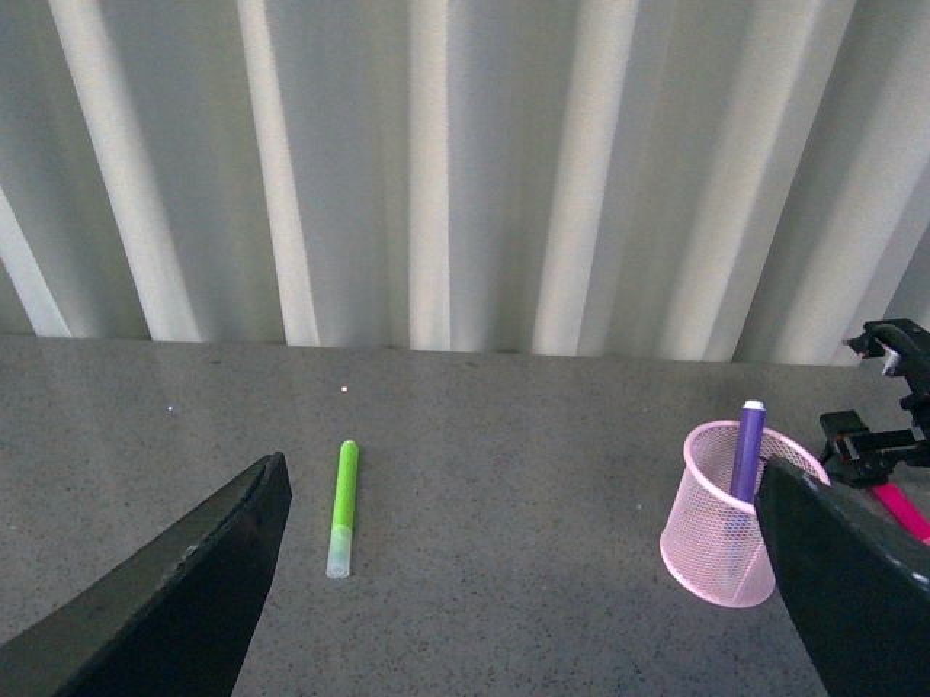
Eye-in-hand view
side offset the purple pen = 18.9 cm to the right
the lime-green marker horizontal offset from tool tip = 10.2 cm to the left
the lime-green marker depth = 44.9 cm
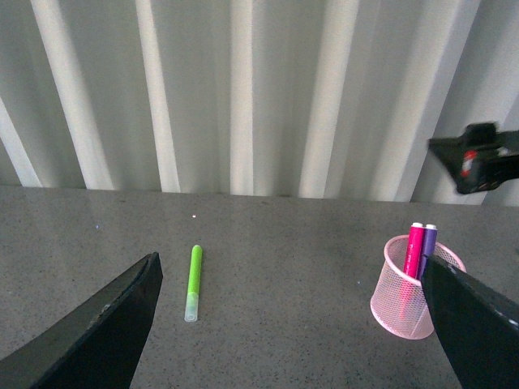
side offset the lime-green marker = 9.9 cm to the left
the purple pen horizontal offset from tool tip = 17.8 cm to the right
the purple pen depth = 35.1 cm
